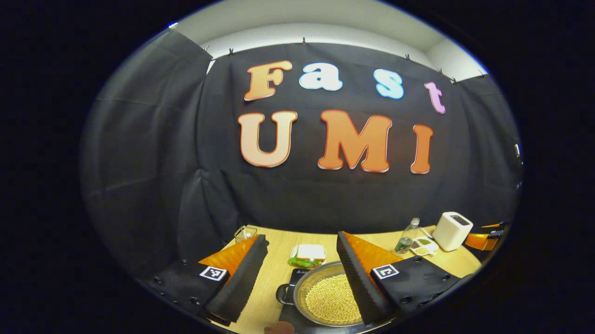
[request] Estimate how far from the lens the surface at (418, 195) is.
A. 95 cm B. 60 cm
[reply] B.
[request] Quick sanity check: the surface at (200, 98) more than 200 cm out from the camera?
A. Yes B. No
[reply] B.
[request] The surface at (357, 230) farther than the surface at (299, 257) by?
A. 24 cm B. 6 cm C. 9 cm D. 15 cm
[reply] A.
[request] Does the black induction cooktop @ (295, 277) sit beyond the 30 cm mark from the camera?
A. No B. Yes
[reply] B.
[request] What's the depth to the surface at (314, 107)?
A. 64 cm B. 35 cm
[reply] A.
